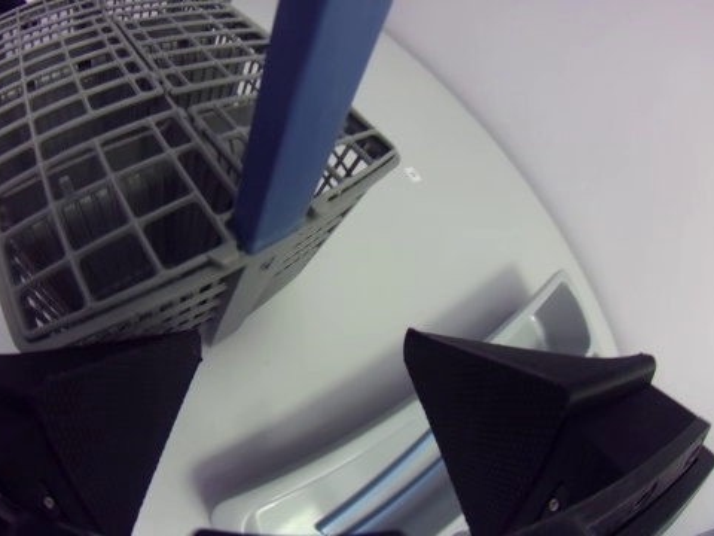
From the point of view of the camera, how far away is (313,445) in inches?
7.15

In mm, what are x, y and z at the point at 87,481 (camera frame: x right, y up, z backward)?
(-46, -40, -37)

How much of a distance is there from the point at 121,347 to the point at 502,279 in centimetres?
34.7

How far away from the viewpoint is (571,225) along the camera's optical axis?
478 mm

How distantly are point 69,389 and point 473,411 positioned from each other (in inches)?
3.15

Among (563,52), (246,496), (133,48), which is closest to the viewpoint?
(133,48)

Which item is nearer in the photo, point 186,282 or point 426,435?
point 186,282

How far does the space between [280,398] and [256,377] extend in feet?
0.062

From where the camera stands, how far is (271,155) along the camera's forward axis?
0.207 ft

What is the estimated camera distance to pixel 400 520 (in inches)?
6.75

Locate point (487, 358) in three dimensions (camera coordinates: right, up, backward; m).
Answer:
(0.028, -0.019, -0.066)

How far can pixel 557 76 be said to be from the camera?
1.288 feet

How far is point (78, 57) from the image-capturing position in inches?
3.21

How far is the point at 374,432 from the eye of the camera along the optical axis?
16.0 centimetres

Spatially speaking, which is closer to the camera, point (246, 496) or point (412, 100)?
point (246, 496)

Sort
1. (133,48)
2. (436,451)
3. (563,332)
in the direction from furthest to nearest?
1. (563,332)
2. (436,451)
3. (133,48)

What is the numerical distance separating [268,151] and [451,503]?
218 millimetres

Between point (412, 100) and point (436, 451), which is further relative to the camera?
point (412, 100)

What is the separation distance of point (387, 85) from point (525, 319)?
35.4 centimetres

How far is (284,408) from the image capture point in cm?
18.5

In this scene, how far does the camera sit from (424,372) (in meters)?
0.094

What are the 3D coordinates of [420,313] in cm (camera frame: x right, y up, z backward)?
(5.1, -3.6, -26.4)

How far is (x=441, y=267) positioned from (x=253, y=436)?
20.9cm
